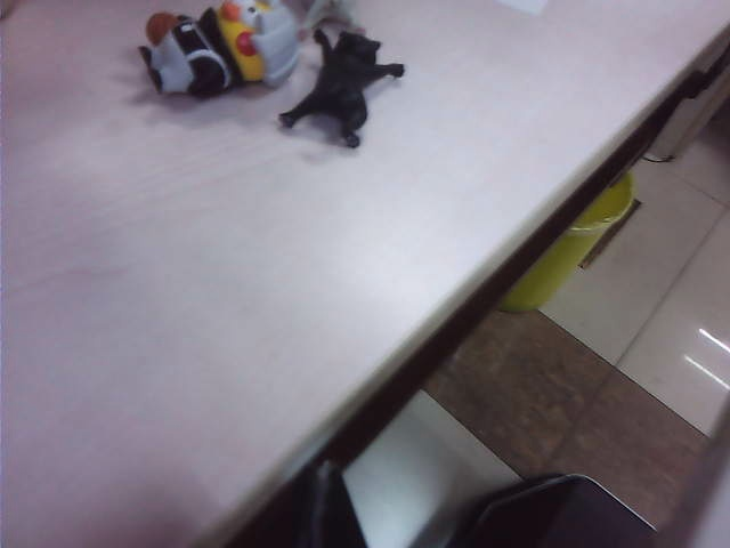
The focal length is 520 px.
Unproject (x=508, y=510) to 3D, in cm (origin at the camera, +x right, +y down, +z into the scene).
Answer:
(21.2, 37.4, 82.6)

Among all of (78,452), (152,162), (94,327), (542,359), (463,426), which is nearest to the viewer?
(78,452)

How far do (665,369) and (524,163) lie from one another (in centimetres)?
96.4

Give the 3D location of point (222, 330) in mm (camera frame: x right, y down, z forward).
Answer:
(-47, 17, 162)

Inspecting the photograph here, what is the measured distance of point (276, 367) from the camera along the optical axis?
157mm

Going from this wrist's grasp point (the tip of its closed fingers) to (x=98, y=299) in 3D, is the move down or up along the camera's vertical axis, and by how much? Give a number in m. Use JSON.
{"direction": "up", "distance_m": 0.030}

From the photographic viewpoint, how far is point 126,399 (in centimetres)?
14.7

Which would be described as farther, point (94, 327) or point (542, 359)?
point (542, 359)

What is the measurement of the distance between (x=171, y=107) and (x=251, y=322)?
0.109 metres

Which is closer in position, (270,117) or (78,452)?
(78,452)

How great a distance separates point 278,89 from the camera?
229mm

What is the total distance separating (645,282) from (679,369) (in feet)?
0.655

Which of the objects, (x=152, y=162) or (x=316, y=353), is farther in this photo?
(x=152, y=162)

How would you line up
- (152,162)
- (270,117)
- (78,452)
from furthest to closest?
1. (270,117)
2. (152,162)
3. (78,452)

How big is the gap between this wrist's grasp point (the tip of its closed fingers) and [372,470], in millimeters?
829

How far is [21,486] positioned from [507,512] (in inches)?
32.30

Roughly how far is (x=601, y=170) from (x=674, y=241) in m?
1.113

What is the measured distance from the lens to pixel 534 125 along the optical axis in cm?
23.2

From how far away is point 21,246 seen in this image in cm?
17.2

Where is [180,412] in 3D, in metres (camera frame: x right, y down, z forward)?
(-0.055, 0.039, 0.147)

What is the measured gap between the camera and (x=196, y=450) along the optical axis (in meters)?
0.142

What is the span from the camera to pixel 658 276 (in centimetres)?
113.3

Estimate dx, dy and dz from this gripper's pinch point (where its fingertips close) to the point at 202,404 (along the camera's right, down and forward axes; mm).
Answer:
(-40, -1, 54)

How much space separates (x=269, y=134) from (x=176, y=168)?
0.130 ft

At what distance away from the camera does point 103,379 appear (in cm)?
15.0

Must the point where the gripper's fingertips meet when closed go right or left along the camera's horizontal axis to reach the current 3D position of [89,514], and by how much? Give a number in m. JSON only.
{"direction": "left", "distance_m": 0.062}

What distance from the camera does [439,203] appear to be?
20.0 centimetres
